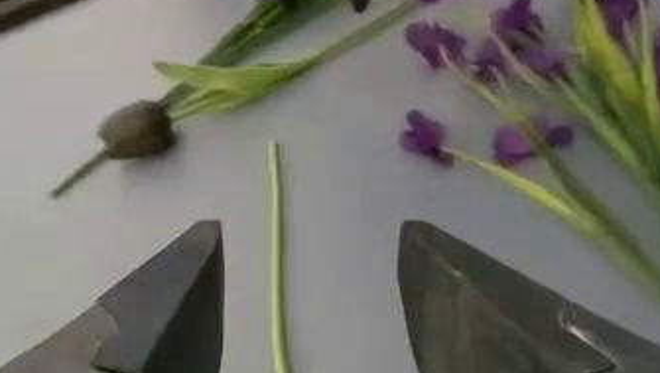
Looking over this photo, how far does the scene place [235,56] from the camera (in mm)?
437

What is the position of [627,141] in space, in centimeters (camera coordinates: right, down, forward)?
(12.7, -2.0, 29.2)

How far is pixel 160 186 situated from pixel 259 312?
0.387 feet

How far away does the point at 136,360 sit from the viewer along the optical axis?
0.061 meters

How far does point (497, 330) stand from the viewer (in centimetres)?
7.5

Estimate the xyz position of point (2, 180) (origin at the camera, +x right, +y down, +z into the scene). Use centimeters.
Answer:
(-23.6, -0.4, 43.5)

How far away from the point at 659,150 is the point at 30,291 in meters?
0.331

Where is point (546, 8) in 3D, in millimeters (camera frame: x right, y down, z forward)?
(124, -103, 380)

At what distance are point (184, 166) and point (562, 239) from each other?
0.708 feet

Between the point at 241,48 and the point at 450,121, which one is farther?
the point at 241,48

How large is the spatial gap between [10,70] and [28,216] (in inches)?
7.69

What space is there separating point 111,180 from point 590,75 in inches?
11.08

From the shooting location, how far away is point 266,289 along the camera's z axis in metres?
0.316

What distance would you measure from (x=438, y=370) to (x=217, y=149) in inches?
12.29

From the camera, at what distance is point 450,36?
38.3 centimetres

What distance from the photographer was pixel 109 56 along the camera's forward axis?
49.4 centimetres

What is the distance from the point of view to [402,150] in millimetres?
346

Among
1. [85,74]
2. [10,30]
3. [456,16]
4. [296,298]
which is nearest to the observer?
[296,298]

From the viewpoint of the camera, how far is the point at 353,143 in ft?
1.178

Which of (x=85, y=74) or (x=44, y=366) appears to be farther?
(x=85, y=74)

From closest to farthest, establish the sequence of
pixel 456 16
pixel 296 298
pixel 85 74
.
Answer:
pixel 296 298
pixel 456 16
pixel 85 74

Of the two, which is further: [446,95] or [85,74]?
[85,74]

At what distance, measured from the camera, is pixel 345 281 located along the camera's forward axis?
307 millimetres
